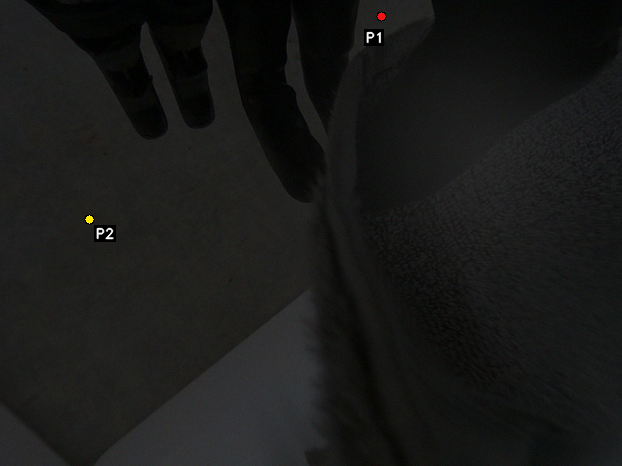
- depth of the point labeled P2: 57.0 centimeters
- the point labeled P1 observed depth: 71.9 centimeters
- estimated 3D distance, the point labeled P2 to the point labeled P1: 62.7 centimeters
